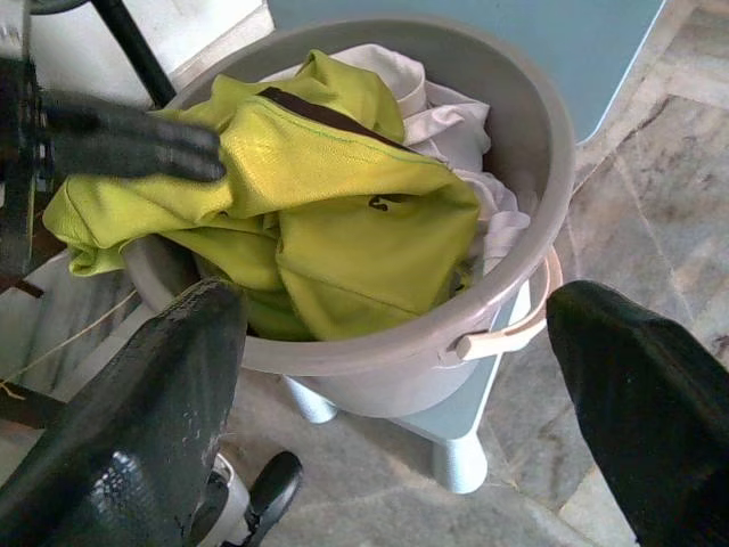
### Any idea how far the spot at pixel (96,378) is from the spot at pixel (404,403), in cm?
41.4 cm

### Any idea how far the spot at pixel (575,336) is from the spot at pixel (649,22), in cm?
36.2 cm

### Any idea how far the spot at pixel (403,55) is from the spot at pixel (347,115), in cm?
14.3 cm

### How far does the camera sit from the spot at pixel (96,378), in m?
0.067 m

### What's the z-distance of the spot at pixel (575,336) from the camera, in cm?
9.0 cm

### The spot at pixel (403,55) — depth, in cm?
40.6 cm

